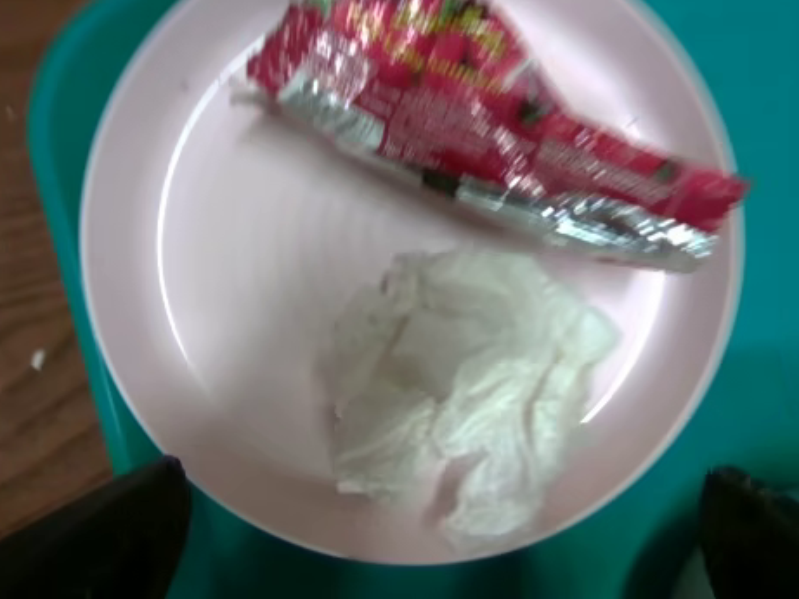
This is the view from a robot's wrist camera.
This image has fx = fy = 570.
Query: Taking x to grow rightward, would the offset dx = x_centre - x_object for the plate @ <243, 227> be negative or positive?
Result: Positive.
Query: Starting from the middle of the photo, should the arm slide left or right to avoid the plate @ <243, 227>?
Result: Right.
